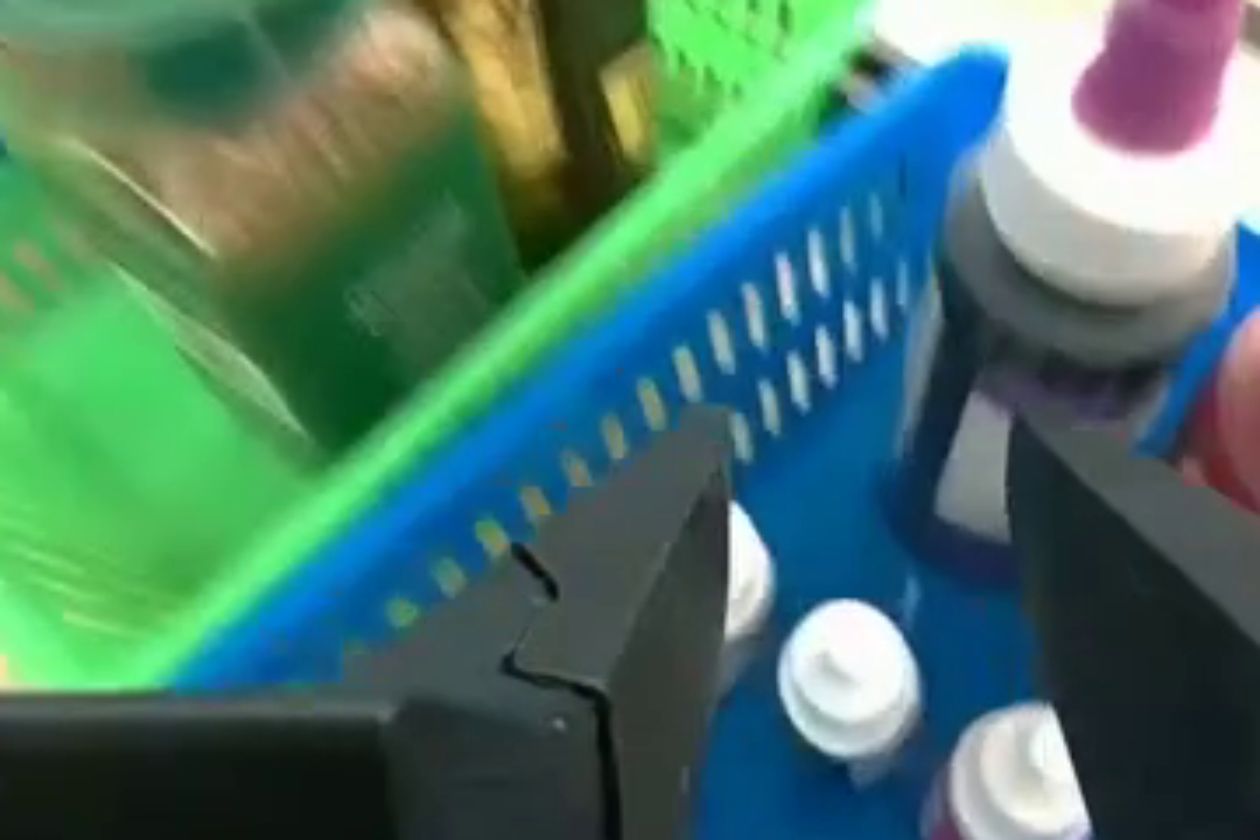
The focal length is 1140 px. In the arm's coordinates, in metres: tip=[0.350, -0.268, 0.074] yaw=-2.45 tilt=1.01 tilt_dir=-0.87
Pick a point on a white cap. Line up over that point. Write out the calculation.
White cap: pixel (848, 684)
Where the gripper would land: (873, 627)
Error right in the image ~ -0.004 m
Error up in the image ~ -0.006 m
Image right, in the arm's axes = (cos(yaw), sin(yaw)) = (cos(-2.45), sin(-2.45)) = (-0.770, -0.638)
Image up, in the arm's axes = (-sin(yaw), cos(yaw)) = (0.638, -0.770)
Move = error right * image right + error up * image up = -0.004 * (-0.770, -0.638) + (-0.006) * (0.638, -0.770) = (-0.001, 0.007) m
Target = tip + move = (0.350, -0.268) + (-0.001, 0.007) = (0.349, -0.261) m
Length of the move = sqrt((-0.001)**2 + 0.007**2) = 0.007 m
Lined up already (within 0.02 m)? 0.007 < 0.02, so yes
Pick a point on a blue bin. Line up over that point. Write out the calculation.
Blue bin: pixel (764, 330)
Where the gripper would land: (873, 627)
Error right in the image ~ -0.014 m
Error up in the image ~ 0.048 m
Image right, in the arm's axes = (cos(yaw), sin(yaw)) = (cos(-2.45), sin(-2.45)) = (-0.770, -0.638)
Image up, in the arm's axes = (-sin(yaw), cos(yaw)) = (0.638, -0.770)
Move = error right * image right + error up * image up = -0.014 * (-0.770, -0.638) + 0.048 * (0.638, -0.770) = (0.041, -0.028) m
Target = tip + move = (0.350, -0.268) + (0.041, -0.028) = (0.391, -0.296) m
Length of the move = sqrt(0.041**2 + (-0.028)**2) = 0.050 m
Lined up already (within 0.02 m)? 0.050 >= 0.02, so no
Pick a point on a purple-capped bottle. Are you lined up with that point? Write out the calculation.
Purple-capped bottle: pixel (1083, 281)
Where the gripper would land: (873, 627)
Error right in the image ~ 0.021 m
Error up in the image ~ 0.022 m
Image right, in the arm's axes = (cos(yaw), sin(yaw)) = (cos(-2.45), sin(-2.45)) = (-0.770, -0.638)
Image up, in the arm's axes = (-sin(yaw), cos(yaw)) = (0.638, -0.770)
Move = error right * image right + error up * image up = 0.021 * (-0.770, -0.638) + 0.022 * (0.638, -0.770) = (-0.002, -0.030) m
Target = tip + move = (0.350, -0.268) + (-0.002, -0.030) = (0.348, -0.298) m
Length of the move = sqrt((-0.002)**2 + (-0.030)**2) = 0.030 m
Lined up (within 0.02 m)? 0.030 >= 0.02, so no
